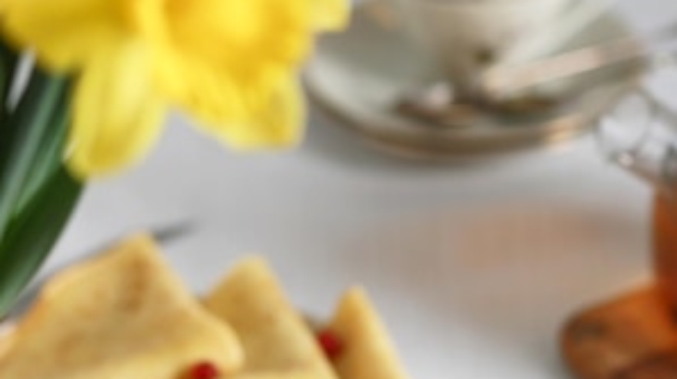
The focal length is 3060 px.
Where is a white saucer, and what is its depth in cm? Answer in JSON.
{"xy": [403, 69], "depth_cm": 148.9}
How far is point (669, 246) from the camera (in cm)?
124.0
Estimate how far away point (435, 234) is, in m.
1.37
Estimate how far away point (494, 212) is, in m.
1.39
